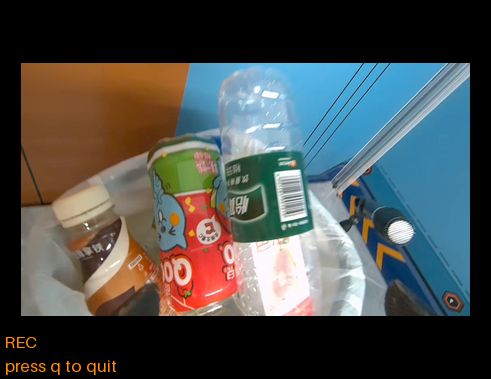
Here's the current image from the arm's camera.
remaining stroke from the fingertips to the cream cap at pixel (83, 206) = 80 millimetres.
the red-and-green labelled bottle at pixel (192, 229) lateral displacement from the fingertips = Left by 59 millimetres.
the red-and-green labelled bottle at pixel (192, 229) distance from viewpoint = 177 millimetres.
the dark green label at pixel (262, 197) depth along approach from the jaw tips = 71 millimetres.
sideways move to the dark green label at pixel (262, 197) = Left by 6 millimetres.
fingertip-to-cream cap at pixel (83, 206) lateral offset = Left by 135 millimetres.
